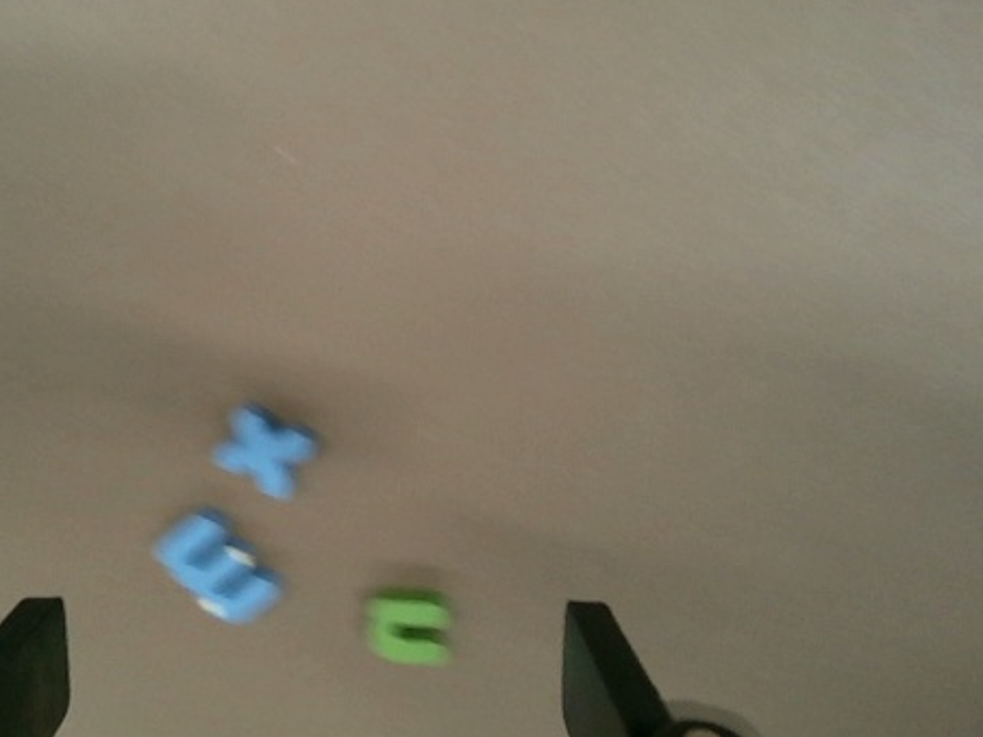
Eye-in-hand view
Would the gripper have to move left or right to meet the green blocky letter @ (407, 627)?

Hmm, right.

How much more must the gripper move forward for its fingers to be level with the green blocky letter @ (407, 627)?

11.6 centimetres along the approach axis.

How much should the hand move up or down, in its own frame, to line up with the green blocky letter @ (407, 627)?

Go 4.8 centimetres down.

